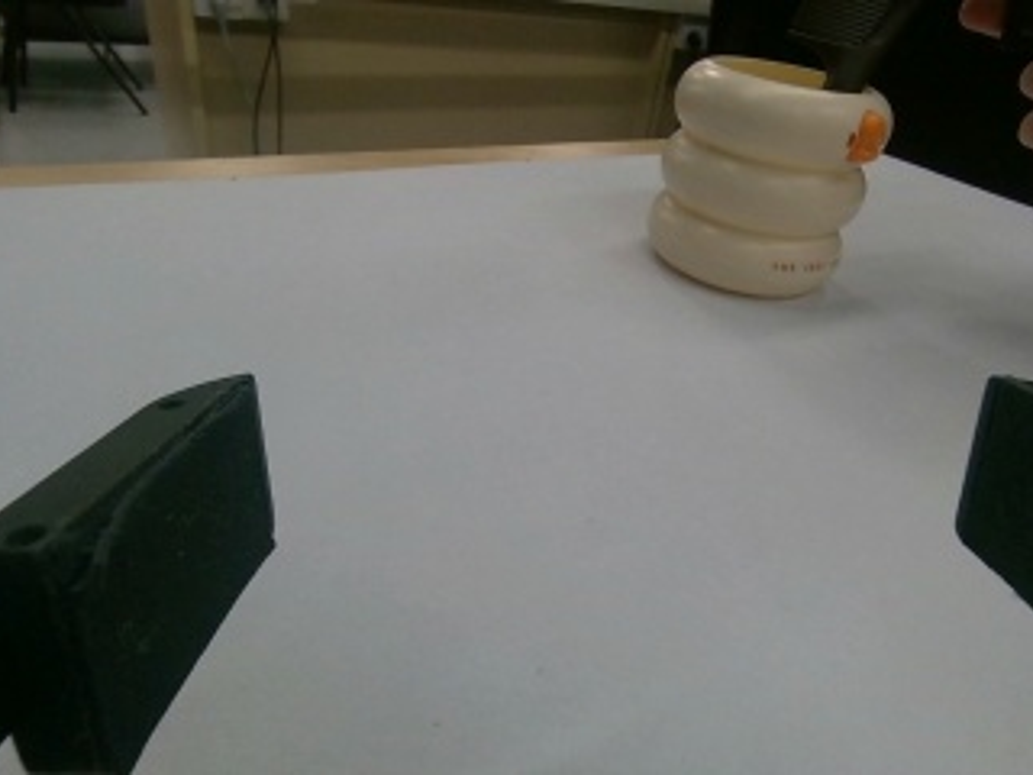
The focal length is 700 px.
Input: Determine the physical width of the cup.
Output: Approx. 0.098 m.
